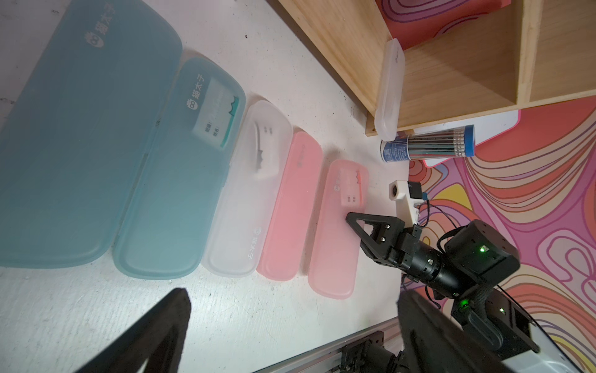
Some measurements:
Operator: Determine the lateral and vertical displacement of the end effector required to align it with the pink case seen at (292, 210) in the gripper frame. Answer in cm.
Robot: 1.0 cm left / 9.3 cm down
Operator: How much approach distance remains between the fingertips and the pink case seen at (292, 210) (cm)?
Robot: Approx. 20.7 cm
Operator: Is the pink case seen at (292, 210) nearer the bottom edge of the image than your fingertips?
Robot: No
